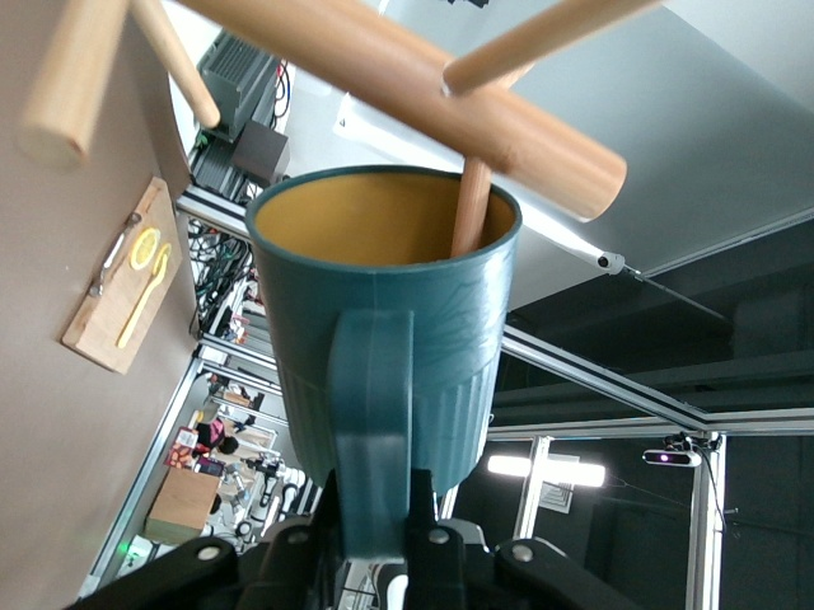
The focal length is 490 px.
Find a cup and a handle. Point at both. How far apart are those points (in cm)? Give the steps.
Cup: pixel (386, 324), depth ≈ 11.5 cm
Handle: pixel (372, 350), depth ≈ 11.0 cm
Gap across the image ≈ 0.6 cm
Depth gap = 11.5 − 11.0 = 0.5 cm
Straight-line distance = √(gap across the image² + depth gap²) = √(0.6² + 0.5²) = 0.8 cm
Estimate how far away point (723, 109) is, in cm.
258.1
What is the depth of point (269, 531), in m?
0.123
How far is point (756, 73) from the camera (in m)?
2.365
